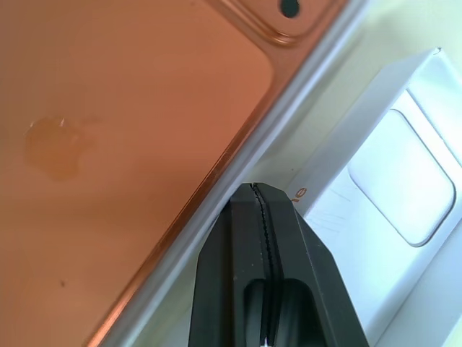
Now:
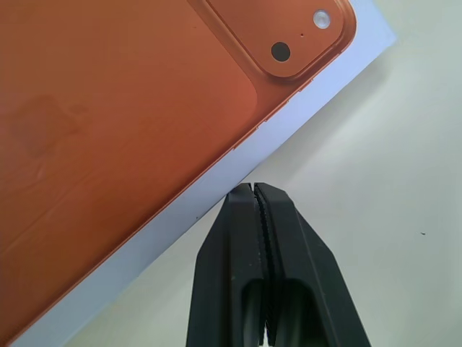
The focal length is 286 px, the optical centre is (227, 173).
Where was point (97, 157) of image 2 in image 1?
[172, 129]
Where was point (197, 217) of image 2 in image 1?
hidden
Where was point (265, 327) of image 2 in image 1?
on the gripper
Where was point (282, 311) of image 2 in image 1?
on the gripper
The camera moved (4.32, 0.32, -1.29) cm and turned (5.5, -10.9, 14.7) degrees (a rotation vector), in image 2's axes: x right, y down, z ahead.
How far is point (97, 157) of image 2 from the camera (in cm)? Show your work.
Same point in image 1: (172, 129)
Lens distortion: small
Corrected for the turn = (172, 129) rotated by (-5.5, 10.9, -14.7) degrees = (221, 165)
Disparity in x = 221 − 97 = 124 px
Pixels from centre = 221 − 227 = -6 px
Depth = (focal length × move right − pixels from centre × move ahead) / disparity = (286 × 4.32 − (-6) × (-1.29)) / 124 = (1235.52 − 7.74) / 124 = 1227.78 / 124 = 9.9 cm
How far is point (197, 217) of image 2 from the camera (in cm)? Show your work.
Same point in image 1: hidden, so can't triangulate
Estimated depth ≈ 9.7 cm
